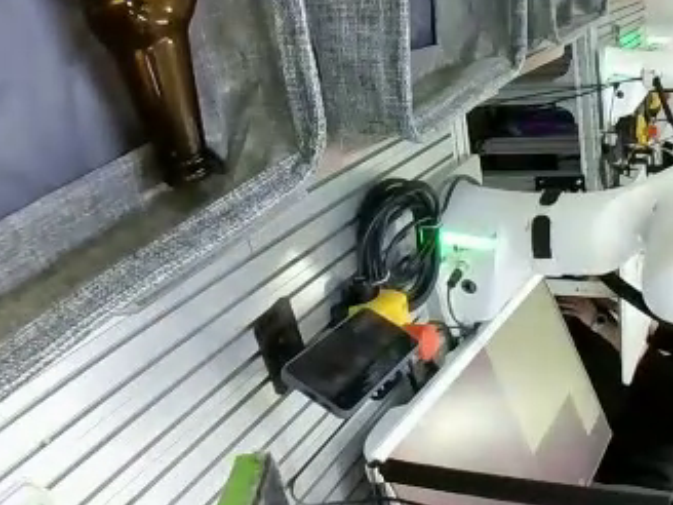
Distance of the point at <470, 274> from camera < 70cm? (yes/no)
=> no
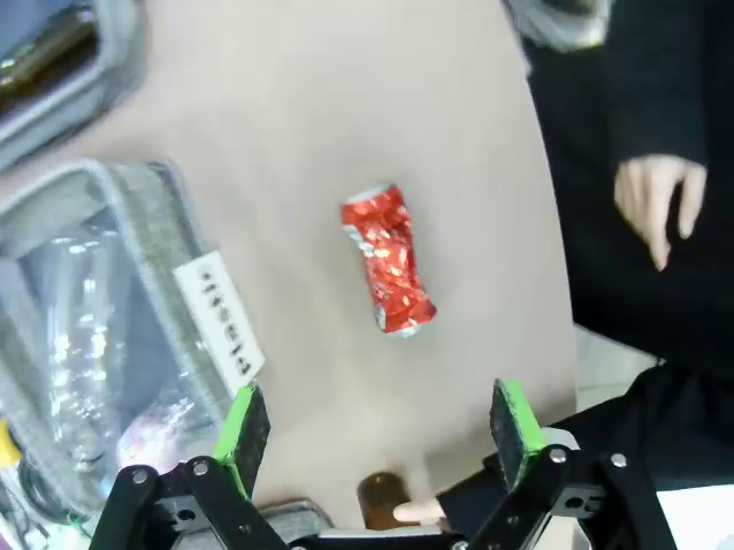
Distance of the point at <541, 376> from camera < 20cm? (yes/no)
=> no
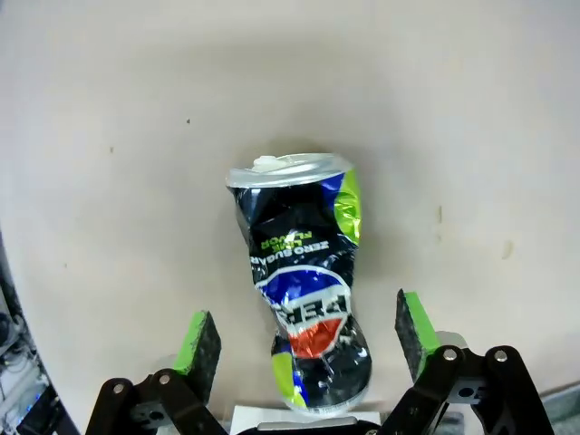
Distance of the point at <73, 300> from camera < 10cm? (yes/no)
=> no
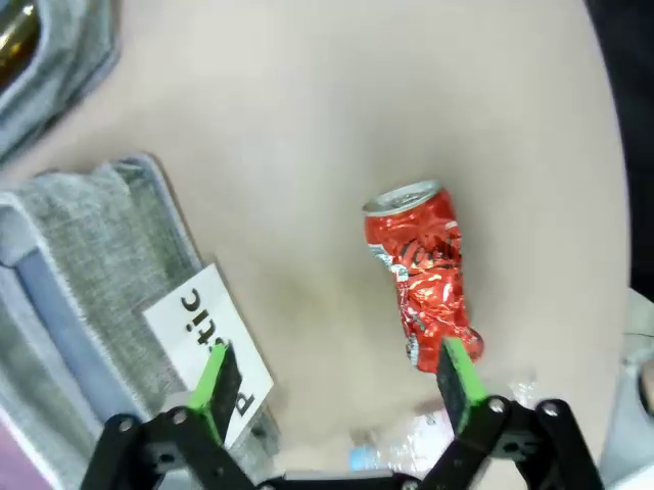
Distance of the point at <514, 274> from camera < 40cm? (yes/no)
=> yes
